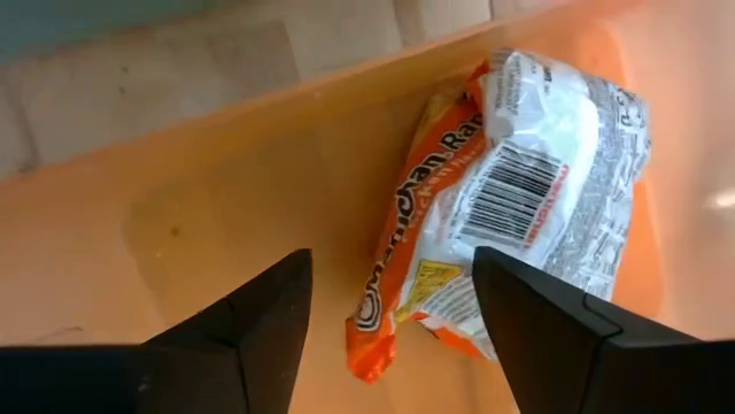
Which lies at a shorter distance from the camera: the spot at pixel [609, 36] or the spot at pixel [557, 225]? The spot at pixel [557, 225].
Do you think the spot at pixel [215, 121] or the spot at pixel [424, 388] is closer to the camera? The spot at pixel [215, 121].
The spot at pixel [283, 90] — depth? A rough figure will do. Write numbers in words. Fourteen centimetres.
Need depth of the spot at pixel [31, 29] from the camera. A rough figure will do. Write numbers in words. Eleven centimetres.
